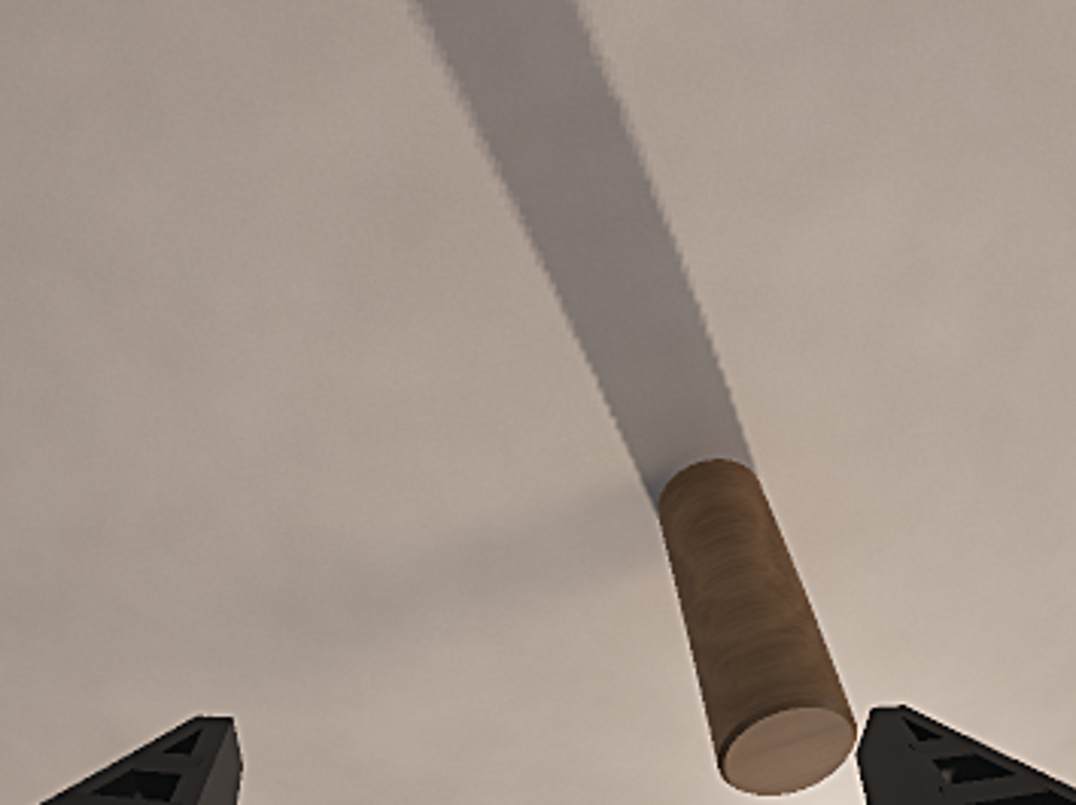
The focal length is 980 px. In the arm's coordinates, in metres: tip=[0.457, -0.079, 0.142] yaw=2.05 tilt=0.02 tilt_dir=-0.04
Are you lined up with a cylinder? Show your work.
Cylinder: at (752, 636)
Spot straight below the gripper: (527, 364)
Gap right in the image ≈ 0.036 m
Gap up in the image ≈ -0.022 m
Image right, in the arm's axes = (cos(yaw), sin(yaw)) = (cos(2.05), sin(2.05)) = (-0.461, 0.887)
Image up, in the arm's axes = (-sin(yaw), cos(yaw)) = (-0.887, -0.461)
Move = gap right * image right + gap up * image up = 0.036 * (-0.461, 0.887) + (-0.022) * (-0.887, -0.461) = (0.003, 0.042) m
Target = tip + move = (0.457, -0.079) + (0.003, 0.042) = (0.460, -0.037) m
Distance to move = sqrt(0.003^2 + 0.042^2) = 0.042 m
Lined up (within 0.02 m)? 0.042 >= 0.02, so no
